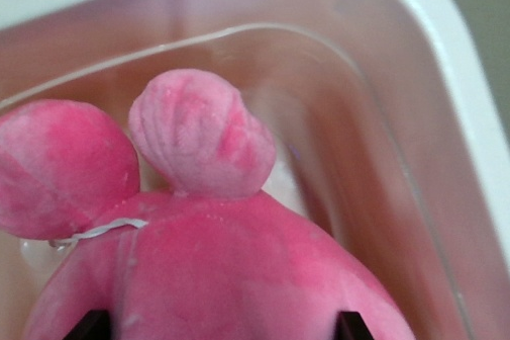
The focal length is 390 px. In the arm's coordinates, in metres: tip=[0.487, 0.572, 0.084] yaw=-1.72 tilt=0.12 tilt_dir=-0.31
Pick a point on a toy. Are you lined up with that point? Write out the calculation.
Toy: at (222, 288)
Where the gripper would land: (228, 321)
Error right in the picture ≈ -0.001 m
Error up in the picture ≈ 0.019 m
Picture right, in the arm's axes = (cos(yaw), sin(yaw)) = (cos(-1.72), sin(-1.72)) = (-0.149, -0.989)
Picture up, in the arm's axes = (-sin(yaw), cos(yaw)) = (0.989, -0.149)
Move = error right × picture right + error up × picture up = -0.001 × (-0.149, -0.989) + 0.019 × (0.989, -0.149) = (0.019, -0.002) m
Target = tip + move = (0.487, 0.572) + (0.019, -0.002) = (0.506, 0.570) m
Length of the move = √(0.019² + (-0.002)²) = 0.019 m
Lined up (within 0.02 m)? 0.019 < 0.02, so yes
